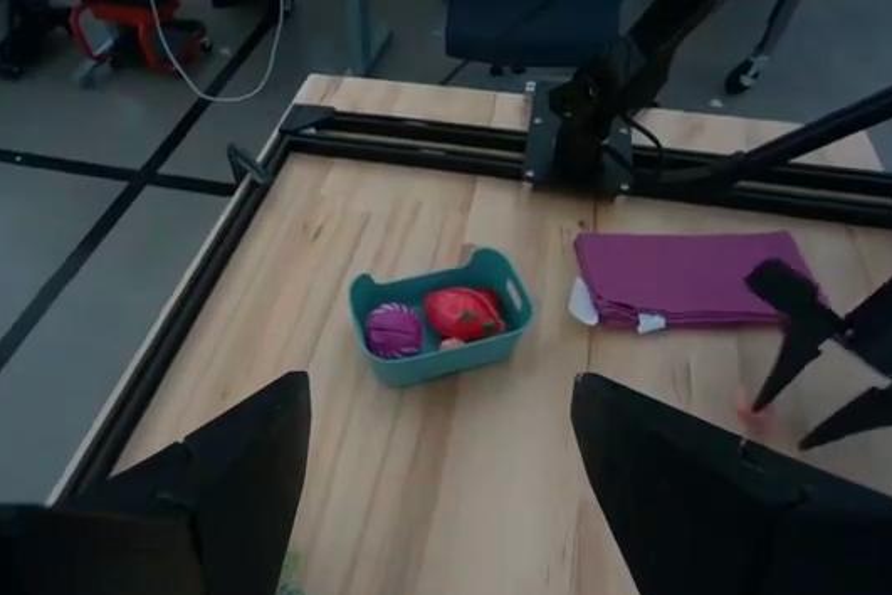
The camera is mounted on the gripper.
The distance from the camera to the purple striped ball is 48 centimetres.
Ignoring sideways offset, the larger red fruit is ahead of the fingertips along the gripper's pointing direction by 36 centimetres.
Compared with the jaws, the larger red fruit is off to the right.
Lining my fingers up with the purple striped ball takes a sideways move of 1 centimetre to the left.
